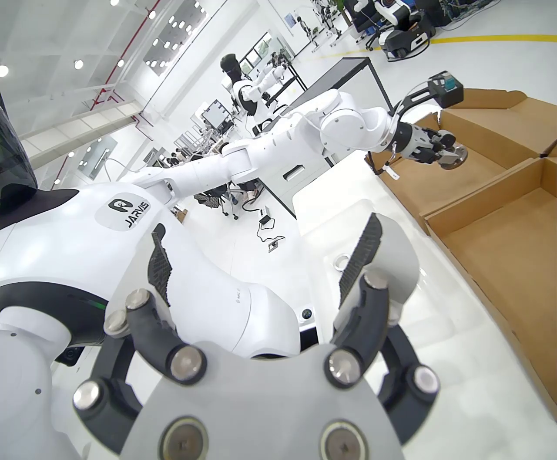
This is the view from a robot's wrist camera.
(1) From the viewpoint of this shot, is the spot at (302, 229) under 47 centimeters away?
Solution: no
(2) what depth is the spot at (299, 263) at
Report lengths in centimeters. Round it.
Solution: about 178 centimeters
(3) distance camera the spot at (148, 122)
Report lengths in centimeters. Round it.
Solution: about 575 centimeters
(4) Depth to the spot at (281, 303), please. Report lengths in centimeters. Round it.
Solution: about 59 centimeters
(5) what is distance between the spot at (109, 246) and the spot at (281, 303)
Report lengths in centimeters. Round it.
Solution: about 44 centimeters
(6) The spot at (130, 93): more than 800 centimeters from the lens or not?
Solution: no
